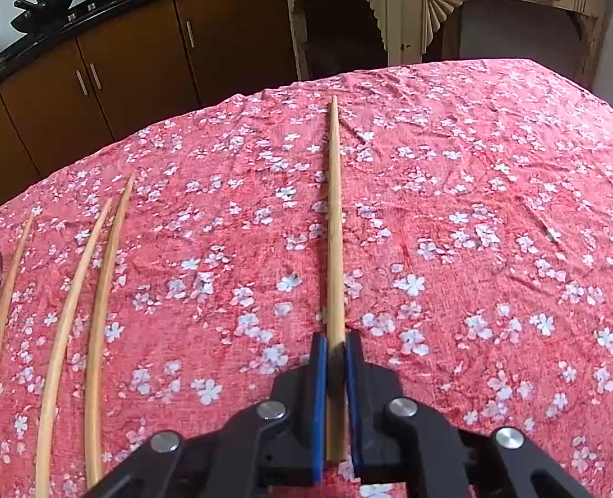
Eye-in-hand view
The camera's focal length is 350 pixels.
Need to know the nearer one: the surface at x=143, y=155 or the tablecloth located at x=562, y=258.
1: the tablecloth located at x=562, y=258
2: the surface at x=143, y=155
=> 1
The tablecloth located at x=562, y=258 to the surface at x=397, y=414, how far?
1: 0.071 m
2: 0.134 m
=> 2
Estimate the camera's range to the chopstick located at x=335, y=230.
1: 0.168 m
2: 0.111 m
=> 1
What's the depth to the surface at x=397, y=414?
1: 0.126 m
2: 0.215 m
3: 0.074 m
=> 3
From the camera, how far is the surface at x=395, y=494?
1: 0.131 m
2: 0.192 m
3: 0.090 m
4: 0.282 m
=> 3
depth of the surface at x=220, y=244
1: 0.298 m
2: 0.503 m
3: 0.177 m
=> 3
